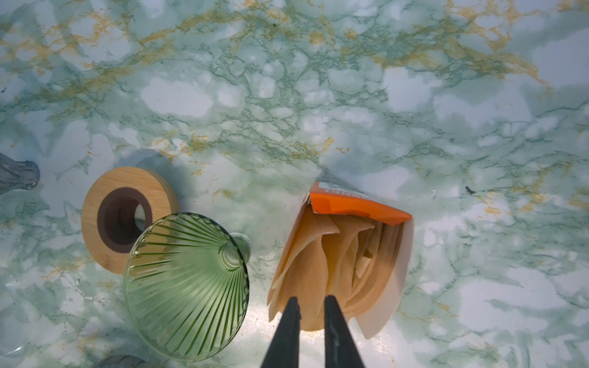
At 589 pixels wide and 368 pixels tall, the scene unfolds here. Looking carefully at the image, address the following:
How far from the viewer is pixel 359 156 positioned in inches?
8.72

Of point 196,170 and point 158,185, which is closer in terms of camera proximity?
point 158,185

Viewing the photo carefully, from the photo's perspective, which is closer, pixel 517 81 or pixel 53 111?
pixel 517 81

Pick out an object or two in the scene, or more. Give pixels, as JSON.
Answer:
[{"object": "coffee filters", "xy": [318, 262]}]

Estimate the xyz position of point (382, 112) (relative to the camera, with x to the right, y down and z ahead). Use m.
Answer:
(0.086, -0.066, 0.218)

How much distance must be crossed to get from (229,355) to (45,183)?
0.932 feet

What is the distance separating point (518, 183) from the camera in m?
0.194

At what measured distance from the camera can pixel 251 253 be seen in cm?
24.3

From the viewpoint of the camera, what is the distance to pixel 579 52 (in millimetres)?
184

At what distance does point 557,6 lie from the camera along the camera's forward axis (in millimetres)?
188

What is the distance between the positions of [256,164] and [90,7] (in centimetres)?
26.8

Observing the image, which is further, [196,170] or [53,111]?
[53,111]

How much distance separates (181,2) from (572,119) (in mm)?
404

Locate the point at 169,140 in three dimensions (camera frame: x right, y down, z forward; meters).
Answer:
(-0.136, -0.045, 0.262)

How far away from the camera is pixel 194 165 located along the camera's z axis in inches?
10.08

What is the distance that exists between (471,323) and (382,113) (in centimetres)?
20.0

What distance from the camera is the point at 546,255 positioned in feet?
0.622

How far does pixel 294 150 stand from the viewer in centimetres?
23.4
